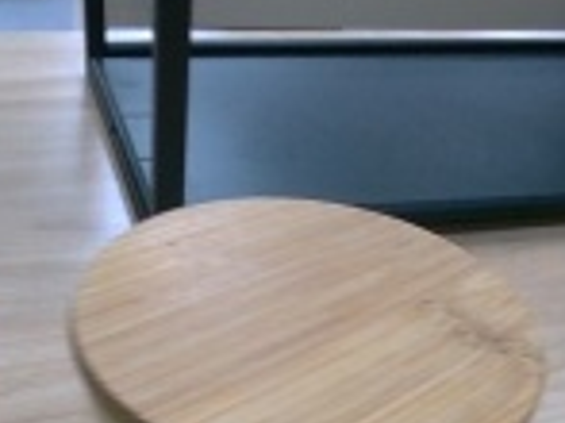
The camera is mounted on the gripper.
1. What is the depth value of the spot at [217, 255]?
0.130 meters.
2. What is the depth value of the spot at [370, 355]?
0.112 meters.
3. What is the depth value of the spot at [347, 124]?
0.395 meters.
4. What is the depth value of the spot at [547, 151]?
0.389 meters.
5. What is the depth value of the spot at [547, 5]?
1.879 meters.
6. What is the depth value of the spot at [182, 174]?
0.272 meters.
